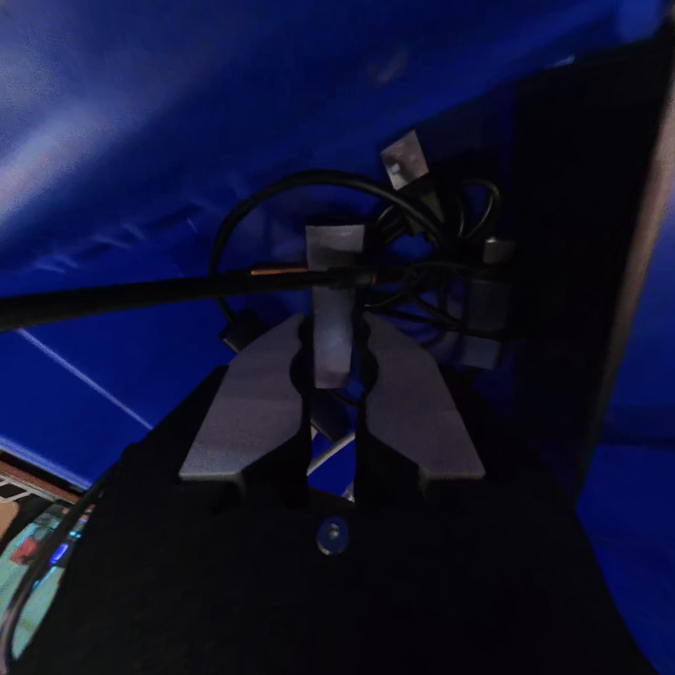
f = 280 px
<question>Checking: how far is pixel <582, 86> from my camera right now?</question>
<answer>about 0.045 metres</answer>
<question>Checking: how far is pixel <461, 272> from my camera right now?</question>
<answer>about 0.091 metres</answer>
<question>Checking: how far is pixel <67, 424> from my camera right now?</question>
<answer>about 0.094 metres</answer>
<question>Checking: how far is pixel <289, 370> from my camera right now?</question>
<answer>about 0.091 metres</answer>
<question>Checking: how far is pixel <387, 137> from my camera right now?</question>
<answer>about 0.090 metres</answer>
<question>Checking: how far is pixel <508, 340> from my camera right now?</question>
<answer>about 0.098 metres</answer>
